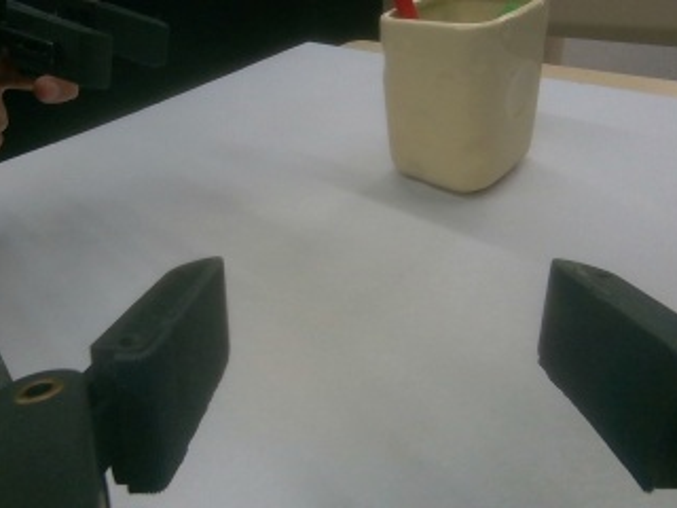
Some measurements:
<question>Can you tell if the cup at x=464, y=89 is more than 100 mm away from the camera? Reply YES or NO.</question>
<answer>YES</answer>
<question>What depth does the camera see point x=367, y=265 at? Use a full sentence.</question>
<answer>The z-distance from the camera to point x=367, y=265 is 275 mm.</answer>
<question>Estimate the camera's range to point x=411, y=365. Use a full sentence.</question>
<answer>The distance between the lens and point x=411, y=365 is 215 mm.</answer>
<question>How far away from the viewer does point x=149, y=53 sit? Use a full sentence.</question>
<answer>Point x=149, y=53 is at a depth of 274 mm.</answer>
<question>Say which is more distant from the camera: point x=428, y=396 or point x=263, y=350. Use a full sentence.</question>
<answer>Of point x=428, y=396 and point x=263, y=350, the one with the larger depth is point x=263, y=350.</answer>
